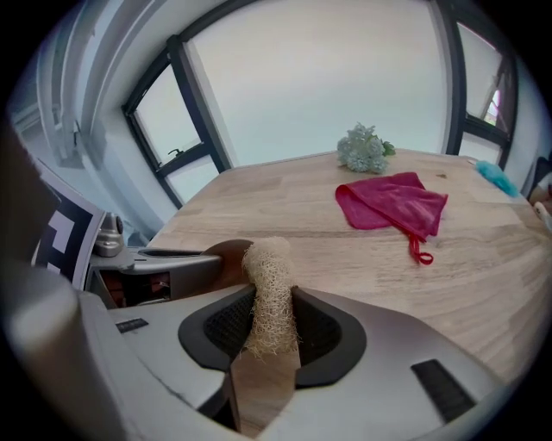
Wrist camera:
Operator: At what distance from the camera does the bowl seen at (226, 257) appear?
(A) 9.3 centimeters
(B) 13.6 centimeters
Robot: B
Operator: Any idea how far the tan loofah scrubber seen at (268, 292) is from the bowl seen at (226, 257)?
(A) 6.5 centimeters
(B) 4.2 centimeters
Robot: A
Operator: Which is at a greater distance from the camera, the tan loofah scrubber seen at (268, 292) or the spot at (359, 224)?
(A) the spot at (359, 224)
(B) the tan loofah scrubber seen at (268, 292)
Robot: A
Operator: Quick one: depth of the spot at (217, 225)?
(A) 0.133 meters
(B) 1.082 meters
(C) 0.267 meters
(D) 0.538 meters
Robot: C
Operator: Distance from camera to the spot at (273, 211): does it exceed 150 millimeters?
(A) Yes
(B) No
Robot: A
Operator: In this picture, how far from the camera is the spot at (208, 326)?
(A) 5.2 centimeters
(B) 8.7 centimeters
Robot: A
